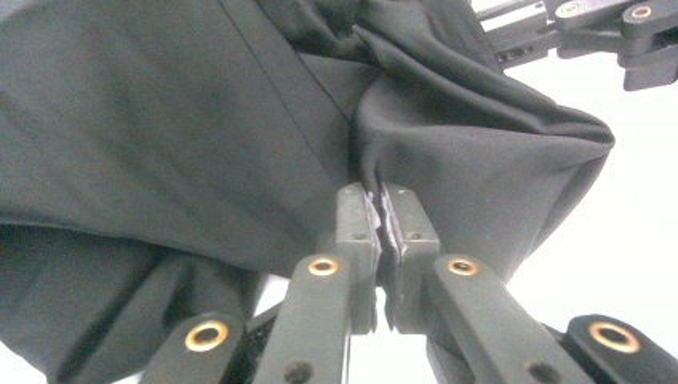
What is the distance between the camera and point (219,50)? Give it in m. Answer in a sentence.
I'd estimate 0.10 metres.
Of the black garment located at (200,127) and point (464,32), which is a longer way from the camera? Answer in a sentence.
That would be point (464,32).
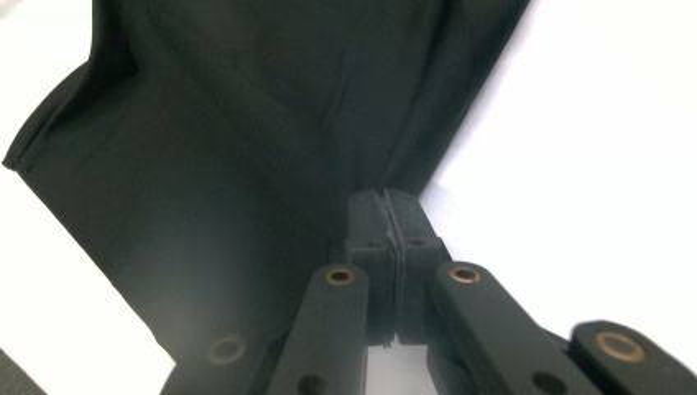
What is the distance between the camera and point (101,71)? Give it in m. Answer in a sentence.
I'd estimate 0.17 metres.
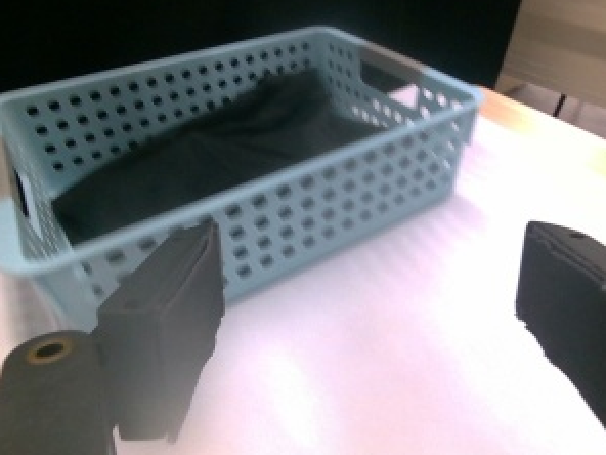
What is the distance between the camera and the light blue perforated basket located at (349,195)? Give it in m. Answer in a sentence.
I'd estimate 0.26 metres.
